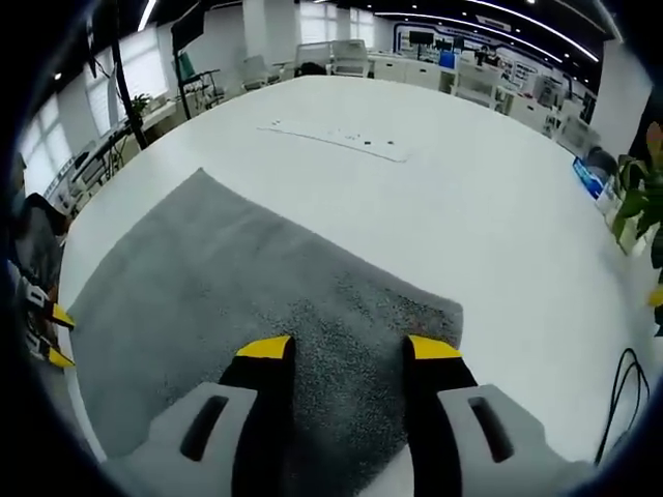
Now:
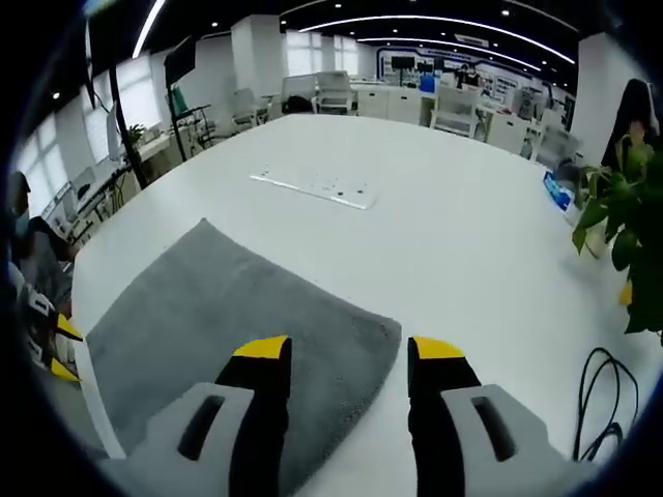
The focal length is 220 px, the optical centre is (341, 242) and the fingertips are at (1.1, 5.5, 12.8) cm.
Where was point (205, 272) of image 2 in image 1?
[196, 229]
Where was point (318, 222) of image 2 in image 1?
[341, 171]
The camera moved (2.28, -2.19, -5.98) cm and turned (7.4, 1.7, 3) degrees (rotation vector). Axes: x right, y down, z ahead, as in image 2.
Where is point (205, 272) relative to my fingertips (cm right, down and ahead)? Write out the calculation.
Match in image 1: (196, 229)
Lens distortion: too large to triangulate
Depth ≈ 26.4 cm
Right of the camera ≈ -19.1 cm
Down from the camera ≈ 4.2 cm
From the fingertips = (right, down, depth) − fingertips = (-19.1, 4.2, 26.4) − (1.1, 5.5, 12.8) = (-20.2, -1.3, 13.6) cm
Between the fingers? no
